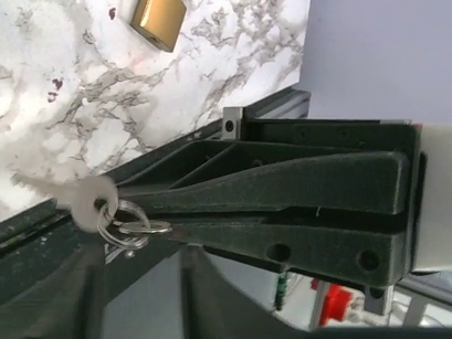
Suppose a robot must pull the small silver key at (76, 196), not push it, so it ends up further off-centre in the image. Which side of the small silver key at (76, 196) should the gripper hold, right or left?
left

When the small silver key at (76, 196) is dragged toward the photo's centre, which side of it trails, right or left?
left

